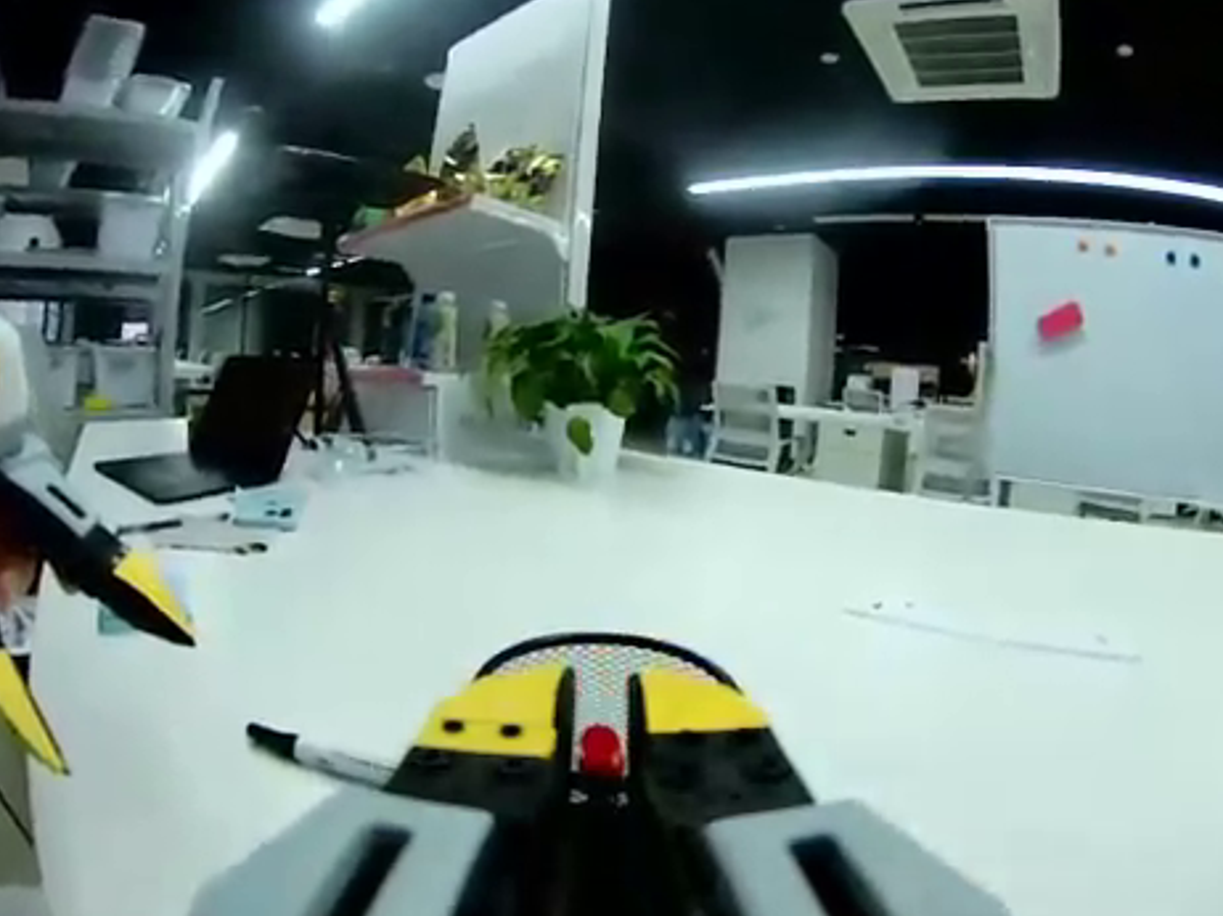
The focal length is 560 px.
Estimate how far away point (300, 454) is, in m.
0.993
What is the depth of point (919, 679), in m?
0.315
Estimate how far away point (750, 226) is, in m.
5.632
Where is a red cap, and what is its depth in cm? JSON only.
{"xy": [602, 750], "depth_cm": 11.6}
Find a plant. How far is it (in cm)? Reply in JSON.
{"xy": [578, 358], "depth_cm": 92.8}
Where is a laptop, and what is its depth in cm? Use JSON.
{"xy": [244, 427], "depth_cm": 79.9}
